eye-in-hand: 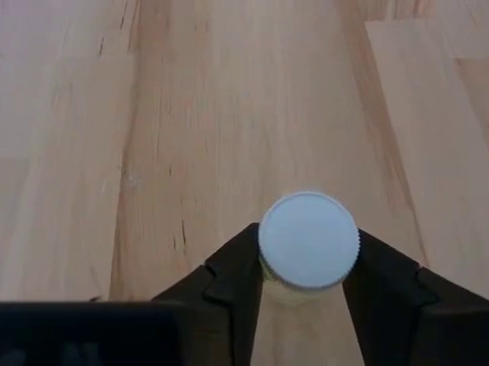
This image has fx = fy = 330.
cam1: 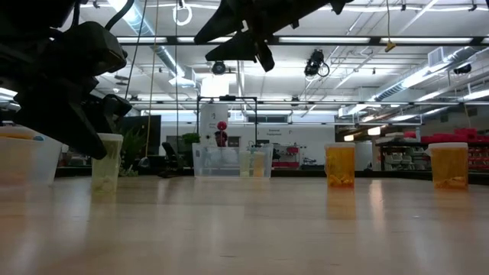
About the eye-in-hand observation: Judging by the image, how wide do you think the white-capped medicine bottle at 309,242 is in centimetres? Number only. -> 2.6
